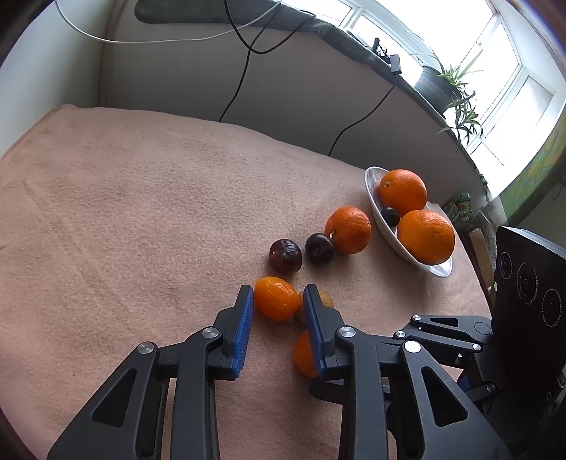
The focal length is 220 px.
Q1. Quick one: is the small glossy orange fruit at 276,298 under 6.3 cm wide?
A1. yep

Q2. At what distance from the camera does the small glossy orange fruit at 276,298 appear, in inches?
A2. approximately 5 in

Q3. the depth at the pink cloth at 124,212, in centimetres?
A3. approximately 12 cm

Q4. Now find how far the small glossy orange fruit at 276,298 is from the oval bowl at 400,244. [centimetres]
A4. approximately 14 cm

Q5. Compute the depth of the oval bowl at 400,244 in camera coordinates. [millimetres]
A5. approximately 188 mm

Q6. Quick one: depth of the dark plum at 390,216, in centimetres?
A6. approximately 23 cm

